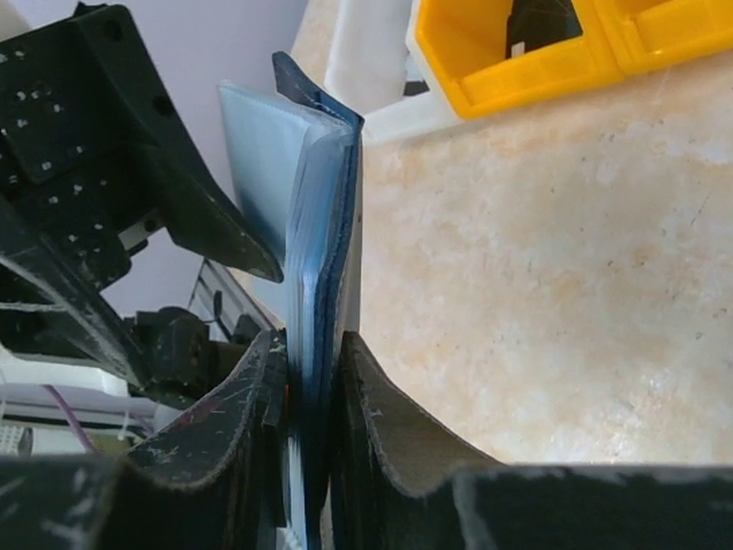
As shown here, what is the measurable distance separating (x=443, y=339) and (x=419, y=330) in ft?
0.09

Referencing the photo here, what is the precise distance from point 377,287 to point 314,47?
0.37 metres

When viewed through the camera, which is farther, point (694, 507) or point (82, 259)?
point (82, 259)

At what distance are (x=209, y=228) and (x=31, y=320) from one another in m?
0.08

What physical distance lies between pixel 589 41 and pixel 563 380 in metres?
0.18

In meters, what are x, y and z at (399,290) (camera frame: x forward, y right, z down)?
(0.472, 0.026, 0.012)

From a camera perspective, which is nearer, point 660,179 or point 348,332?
point 348,332

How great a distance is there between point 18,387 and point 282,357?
2.775 ft

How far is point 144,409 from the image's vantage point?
885 mm

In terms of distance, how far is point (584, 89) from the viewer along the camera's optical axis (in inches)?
12.94

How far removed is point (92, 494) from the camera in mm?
32

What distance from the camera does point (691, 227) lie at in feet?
0.95

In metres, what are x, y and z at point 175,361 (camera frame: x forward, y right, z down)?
(0.525, -0.175, 0.079)

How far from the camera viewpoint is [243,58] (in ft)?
2.60

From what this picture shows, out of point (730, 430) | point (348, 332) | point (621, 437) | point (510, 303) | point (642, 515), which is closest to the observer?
point (642, 515)

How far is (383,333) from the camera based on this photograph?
475mm

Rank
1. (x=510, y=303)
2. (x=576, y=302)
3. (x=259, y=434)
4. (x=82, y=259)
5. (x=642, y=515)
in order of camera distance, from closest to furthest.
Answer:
(x=642, y=515) < (x=259, y=434) < (x=82, y=259) < (x=576, y=302) < (x=510, y=303)

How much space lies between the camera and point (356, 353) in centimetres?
12.0

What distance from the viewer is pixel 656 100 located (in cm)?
31.9

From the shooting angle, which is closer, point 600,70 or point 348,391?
point 348,391

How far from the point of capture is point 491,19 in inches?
15.81

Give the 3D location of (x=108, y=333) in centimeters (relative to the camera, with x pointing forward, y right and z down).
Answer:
(17.4, -7.9, 1.8)
